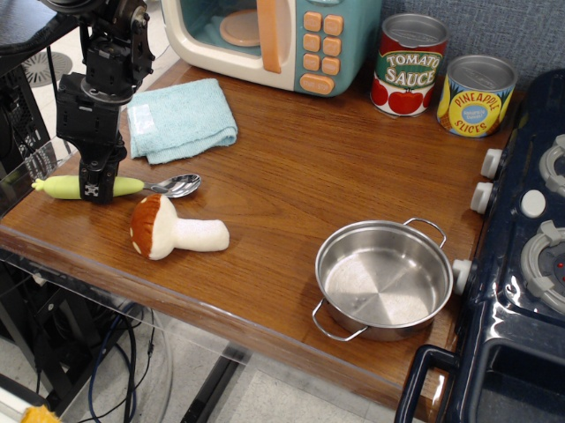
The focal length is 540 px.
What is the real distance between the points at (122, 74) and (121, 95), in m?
0.019
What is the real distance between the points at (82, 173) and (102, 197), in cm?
3.6
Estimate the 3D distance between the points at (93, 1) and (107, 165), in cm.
16.2
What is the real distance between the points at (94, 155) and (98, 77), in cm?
6.2
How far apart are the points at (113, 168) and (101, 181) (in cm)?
1.7
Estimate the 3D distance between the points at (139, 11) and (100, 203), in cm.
17.5
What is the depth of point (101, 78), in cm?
41.5
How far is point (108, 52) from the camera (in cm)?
40.2
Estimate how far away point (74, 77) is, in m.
0.430
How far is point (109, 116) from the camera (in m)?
0.432
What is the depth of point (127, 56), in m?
0.410
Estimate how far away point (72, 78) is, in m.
0.428
